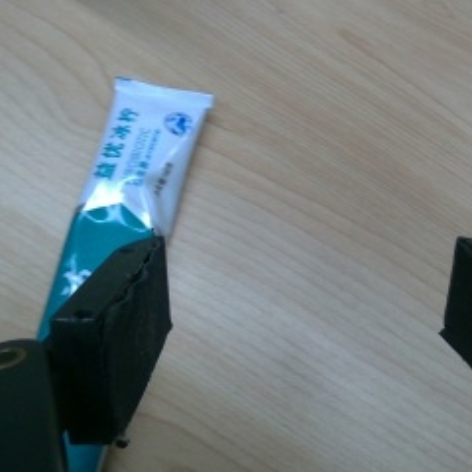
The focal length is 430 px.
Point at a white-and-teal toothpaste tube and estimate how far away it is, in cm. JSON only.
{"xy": [128, 207], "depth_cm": 16.7}
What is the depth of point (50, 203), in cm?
18.1
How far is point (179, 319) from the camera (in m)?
0.173
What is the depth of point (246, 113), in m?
0.212
